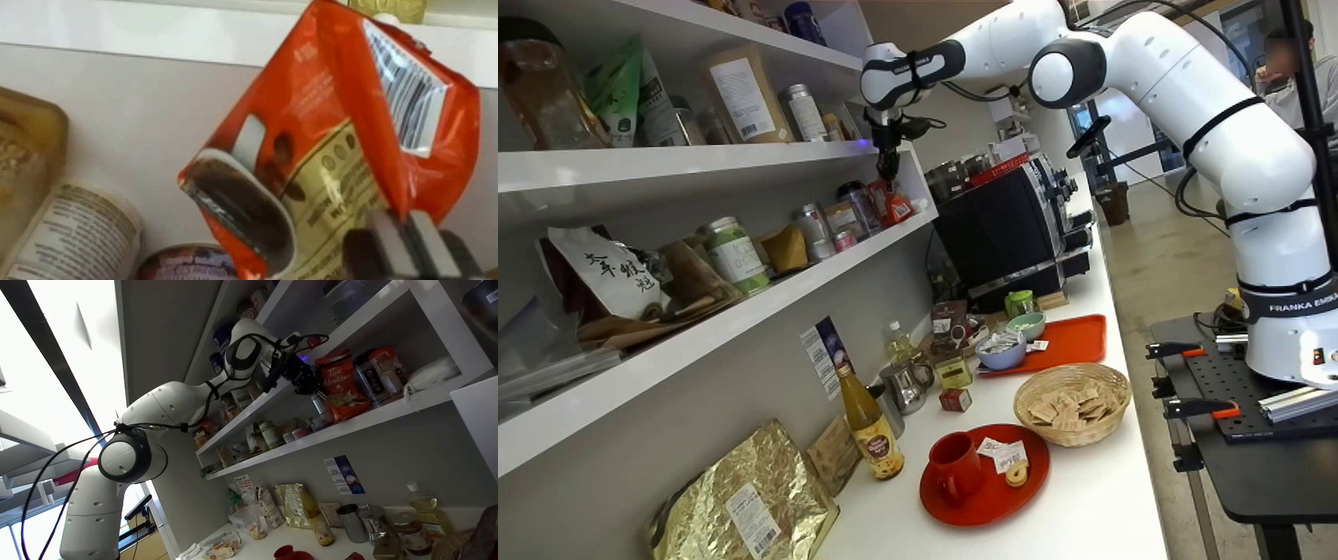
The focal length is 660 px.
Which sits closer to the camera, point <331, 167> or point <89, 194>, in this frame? Point <331, 167>.
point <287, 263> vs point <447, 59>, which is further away Point <447, 59>.
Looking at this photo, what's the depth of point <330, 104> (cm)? Approximately 17.6 cm.
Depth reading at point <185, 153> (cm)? Approximately 27.6 cm.
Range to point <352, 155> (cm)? Approximately 17.2 cm.
